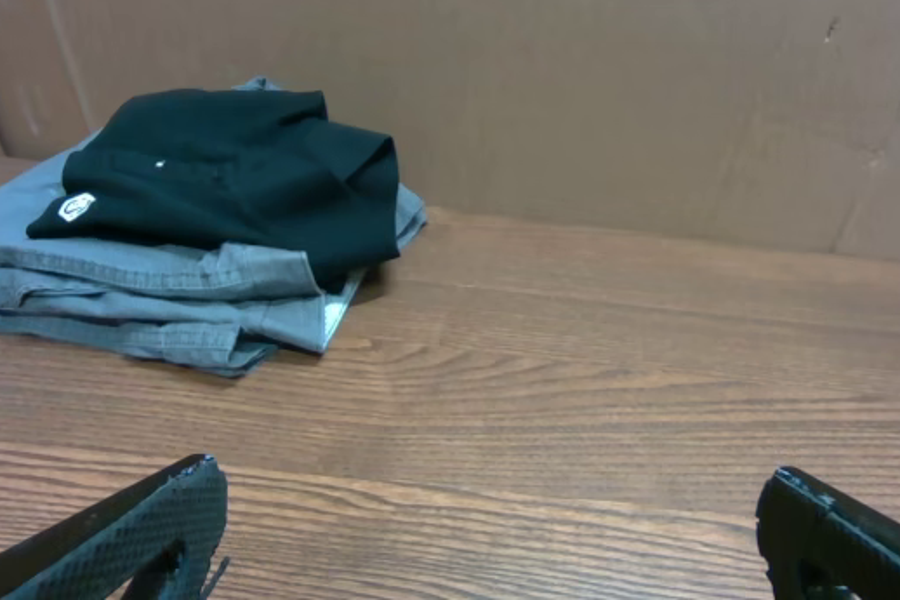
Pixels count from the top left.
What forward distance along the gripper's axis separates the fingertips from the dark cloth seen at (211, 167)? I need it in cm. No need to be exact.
33 centimetres.
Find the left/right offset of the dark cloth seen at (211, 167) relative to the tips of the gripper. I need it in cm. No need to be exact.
Maybe 21 centimetres to the left.
